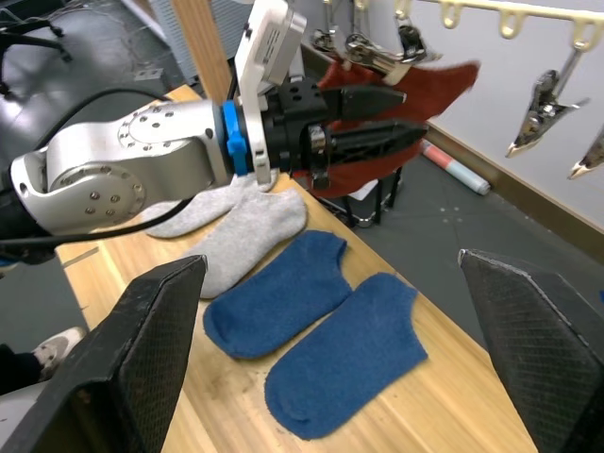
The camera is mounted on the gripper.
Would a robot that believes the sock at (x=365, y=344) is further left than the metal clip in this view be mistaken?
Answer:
no
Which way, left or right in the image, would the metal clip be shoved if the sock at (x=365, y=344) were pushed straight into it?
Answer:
right
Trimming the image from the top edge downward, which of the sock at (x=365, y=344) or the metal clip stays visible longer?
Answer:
the sock
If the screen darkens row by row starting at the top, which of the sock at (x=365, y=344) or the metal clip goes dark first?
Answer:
the metal clip
